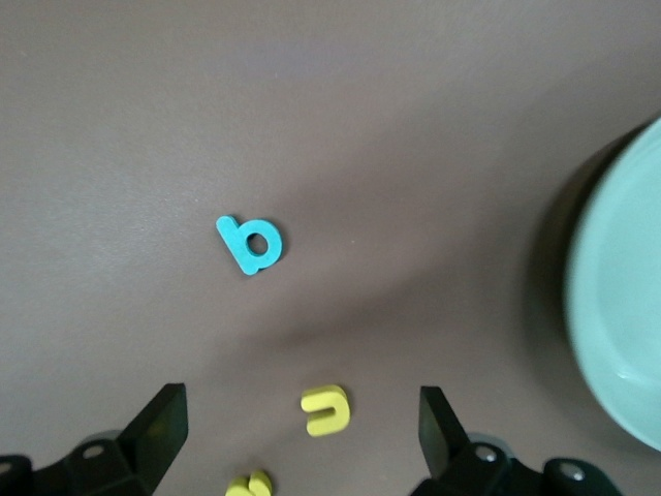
Q: Is the spot at pixel column 57, row 126 set back farther from the camera than the spot at pixel column 510, row 335? Answer yes or no.
A: no
Q: dist the spot at pixel column 137, row 445 to the spot at pixel column 57, row 126? (Unit: mm) Roughly is fine. Reply in plain English.
A: Estimated: 159 mm.
Q: From the camera's point of view, is the spot at pixel column 157, row 159 more than 330 mm away? Answer yes or no.
A: no
Q: Tell me the distance from the viewpoint to the spot at pixel column 318, row 165. (Unit: mm) Roughly is fine. Reply in plain English.
A: I'd estimate 200 mm.
Q: Verify: the spot at pixel column 218, row 450 has smaller depth from the camera than the spot at pixel column 137, row 445. Answer yes or no.
A: no
Q: Checking: how far is the spot at pixel column 158, row 271 from my camera right now? (Unit: mm) Roughly is fine. Reply in plain English.
A: I'd say 203 mm.
